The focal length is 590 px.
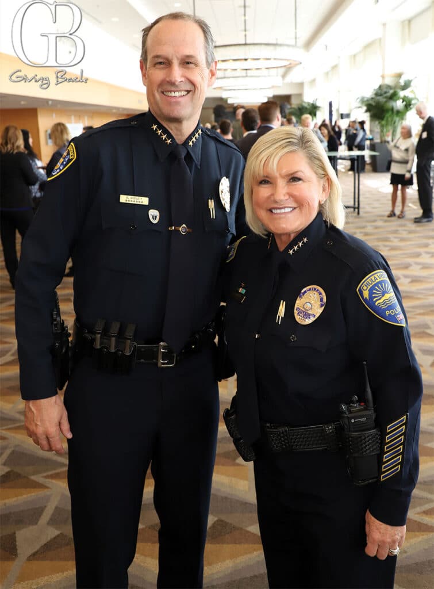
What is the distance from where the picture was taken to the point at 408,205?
37.7 feet

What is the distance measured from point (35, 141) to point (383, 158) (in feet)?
33.9

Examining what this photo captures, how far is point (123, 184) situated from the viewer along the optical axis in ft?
5.30

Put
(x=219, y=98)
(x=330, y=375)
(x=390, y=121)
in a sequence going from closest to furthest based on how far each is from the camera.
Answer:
1. (x=330, y=375)
2. (x=390, y=121)
3. (x=219, y=98)

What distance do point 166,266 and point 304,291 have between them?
404 mm

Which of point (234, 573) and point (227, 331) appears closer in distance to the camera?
point (227, 331)

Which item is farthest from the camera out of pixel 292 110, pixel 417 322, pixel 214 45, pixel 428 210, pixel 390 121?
pixel 292 110

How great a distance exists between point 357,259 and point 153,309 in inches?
22.2

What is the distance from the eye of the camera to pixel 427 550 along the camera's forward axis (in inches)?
90.5

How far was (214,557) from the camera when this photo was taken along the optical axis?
2.31m

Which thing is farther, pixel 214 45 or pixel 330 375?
pixel 214 45

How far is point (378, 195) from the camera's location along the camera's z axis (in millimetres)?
13164

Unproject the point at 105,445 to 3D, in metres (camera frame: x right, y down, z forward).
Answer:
(-0.31, 0.42, 1.63)

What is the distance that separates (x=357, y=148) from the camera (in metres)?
17.4

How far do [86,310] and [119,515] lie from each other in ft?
1.92

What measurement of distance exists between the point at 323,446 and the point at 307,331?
295mm

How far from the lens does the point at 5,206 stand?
625 cm

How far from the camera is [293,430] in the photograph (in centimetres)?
147

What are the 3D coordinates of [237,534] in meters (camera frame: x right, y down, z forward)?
(0.09, 0.99, 2.44)

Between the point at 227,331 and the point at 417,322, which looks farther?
the point at 417,322

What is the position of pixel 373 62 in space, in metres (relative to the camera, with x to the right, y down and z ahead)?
(5.76, -8.51, 21.64)

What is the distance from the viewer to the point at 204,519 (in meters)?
1.83

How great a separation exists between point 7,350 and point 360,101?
50.3ft
